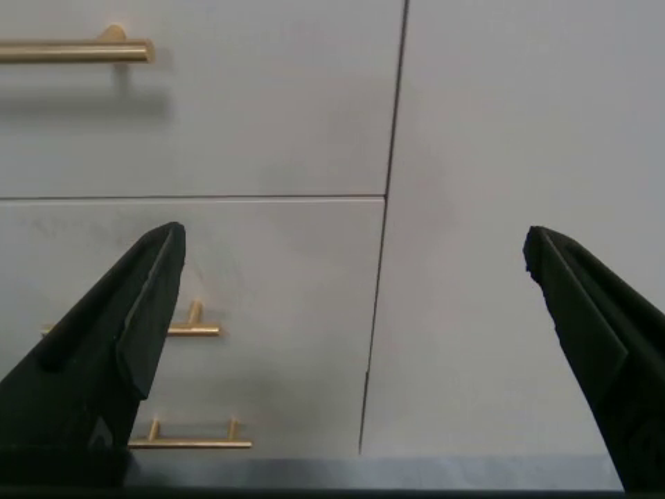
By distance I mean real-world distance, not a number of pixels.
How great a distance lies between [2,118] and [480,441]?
64.8cm

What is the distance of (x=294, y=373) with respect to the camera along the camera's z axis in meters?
0.47

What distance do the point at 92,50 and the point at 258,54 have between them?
7.8 centimetres

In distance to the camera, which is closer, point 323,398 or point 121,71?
point 121,71

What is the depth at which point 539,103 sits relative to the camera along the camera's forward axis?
0.26 meters

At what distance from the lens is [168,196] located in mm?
299

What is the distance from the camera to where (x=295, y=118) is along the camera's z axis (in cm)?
26.1

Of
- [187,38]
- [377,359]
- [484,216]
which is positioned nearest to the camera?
[187,38]

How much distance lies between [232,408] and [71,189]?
329 mm

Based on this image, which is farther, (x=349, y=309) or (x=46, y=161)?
(x=349, y=309)

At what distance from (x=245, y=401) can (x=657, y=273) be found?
0.42 metres

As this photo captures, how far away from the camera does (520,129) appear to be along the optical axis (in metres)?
0.27

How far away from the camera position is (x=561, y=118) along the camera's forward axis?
0.27 m

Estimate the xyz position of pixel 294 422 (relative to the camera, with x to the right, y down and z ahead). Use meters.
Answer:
(-0.048, 0.213, 0.559)

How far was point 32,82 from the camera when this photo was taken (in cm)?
24.0

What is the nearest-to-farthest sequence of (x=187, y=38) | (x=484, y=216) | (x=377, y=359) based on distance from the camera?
(x=187, y=38)
(x=484, y=216)
(x=377, y=359)

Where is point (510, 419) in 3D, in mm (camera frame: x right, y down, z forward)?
(226, 215, 576)

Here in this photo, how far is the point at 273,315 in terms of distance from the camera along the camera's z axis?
397 mm

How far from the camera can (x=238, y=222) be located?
0.32 metres

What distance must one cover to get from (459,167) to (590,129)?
0.257ft

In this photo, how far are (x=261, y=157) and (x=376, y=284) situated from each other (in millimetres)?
148

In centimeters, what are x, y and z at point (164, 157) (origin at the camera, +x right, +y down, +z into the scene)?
(-10.4, -5.7, 27.8)
